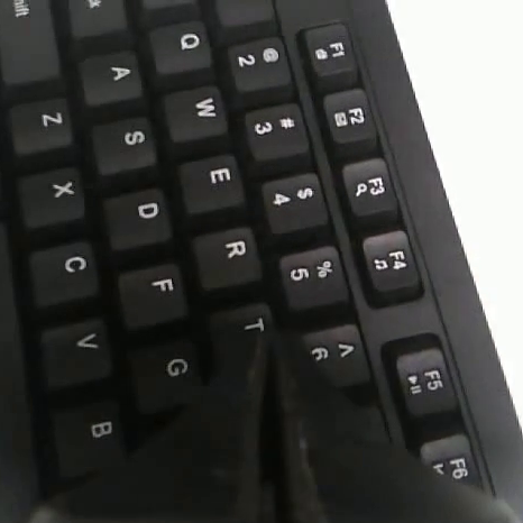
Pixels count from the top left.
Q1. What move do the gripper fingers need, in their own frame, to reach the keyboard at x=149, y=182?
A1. Left by 0.029 meters, up by 0.041 meters, forward by 0.032 meters.

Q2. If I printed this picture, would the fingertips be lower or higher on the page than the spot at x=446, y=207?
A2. Lower.

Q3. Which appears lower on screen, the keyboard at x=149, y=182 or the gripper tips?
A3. The gripper tips.

